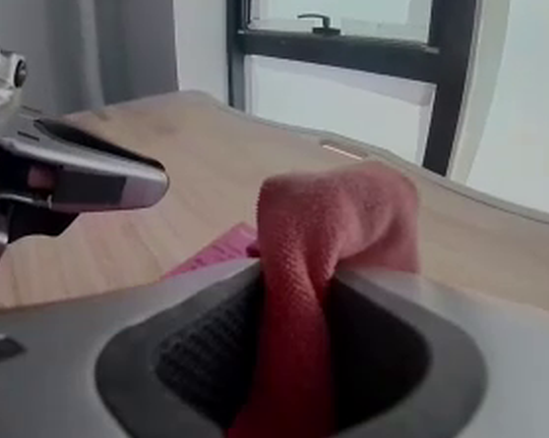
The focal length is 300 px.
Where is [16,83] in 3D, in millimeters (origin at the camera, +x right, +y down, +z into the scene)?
(-155, -66, 134)

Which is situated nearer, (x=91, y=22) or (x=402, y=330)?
(x=402, y=330)

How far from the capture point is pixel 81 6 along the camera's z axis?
107.1 centimetres

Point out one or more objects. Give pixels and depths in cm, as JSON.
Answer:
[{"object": "soft red cloth", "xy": [331, 199], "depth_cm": 10.5}]

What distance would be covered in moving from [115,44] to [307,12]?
3.644ft

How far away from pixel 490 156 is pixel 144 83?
4.829ft

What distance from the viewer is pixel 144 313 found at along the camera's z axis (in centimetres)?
7.8

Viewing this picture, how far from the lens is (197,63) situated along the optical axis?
42.52 inches

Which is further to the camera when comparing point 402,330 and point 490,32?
point 490,32

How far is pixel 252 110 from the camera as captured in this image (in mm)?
1343

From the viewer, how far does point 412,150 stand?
34.81 inches

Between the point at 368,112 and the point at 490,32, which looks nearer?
the point at 490,32

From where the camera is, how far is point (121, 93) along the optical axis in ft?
4.84

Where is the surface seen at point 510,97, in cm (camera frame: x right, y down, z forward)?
(64.1, -28.0, 61.8)

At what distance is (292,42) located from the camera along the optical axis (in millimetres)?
946

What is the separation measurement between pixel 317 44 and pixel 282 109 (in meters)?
0.37

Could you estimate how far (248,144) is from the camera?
2.015 ft

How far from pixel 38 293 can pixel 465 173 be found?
3.237 feet
